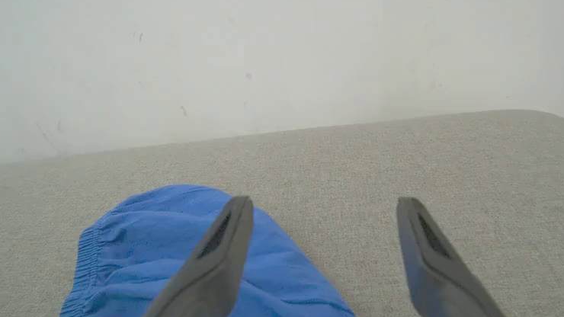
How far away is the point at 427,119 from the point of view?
0.48 metres

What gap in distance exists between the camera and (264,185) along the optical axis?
377mm

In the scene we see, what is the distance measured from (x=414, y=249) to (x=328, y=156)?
13.04 inches

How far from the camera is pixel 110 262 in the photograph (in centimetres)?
25.8

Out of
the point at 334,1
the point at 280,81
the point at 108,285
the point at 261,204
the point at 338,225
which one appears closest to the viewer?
the point at 108,285

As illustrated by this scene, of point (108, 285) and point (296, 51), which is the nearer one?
point (108, 285)

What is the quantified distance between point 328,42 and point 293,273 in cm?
44.8

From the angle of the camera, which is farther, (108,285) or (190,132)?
(190,132)

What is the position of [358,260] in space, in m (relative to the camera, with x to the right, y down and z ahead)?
(0.056, 0.076, 0.274)

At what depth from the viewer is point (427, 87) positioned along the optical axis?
0.61 metres

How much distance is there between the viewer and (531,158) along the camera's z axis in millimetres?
360

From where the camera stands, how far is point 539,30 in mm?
547

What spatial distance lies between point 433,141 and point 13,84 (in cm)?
68.1

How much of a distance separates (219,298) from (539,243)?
275mm

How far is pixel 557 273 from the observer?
0.781 feet

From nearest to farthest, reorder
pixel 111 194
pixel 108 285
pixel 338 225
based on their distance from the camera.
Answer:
pixel 108 285 → pixel 338 225 → pixel 111 194

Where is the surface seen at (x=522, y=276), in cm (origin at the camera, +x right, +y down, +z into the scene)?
(16.6, 8.2, 24.1)

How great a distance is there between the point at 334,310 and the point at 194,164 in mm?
285

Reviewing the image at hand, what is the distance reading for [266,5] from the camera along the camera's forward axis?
0.57 metres

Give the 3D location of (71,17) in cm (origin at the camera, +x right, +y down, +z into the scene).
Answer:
(-31.9, -21.4, 60.5)

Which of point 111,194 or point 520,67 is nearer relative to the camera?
point 111,194

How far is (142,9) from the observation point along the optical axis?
588 millimetres

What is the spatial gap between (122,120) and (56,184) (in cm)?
25.4
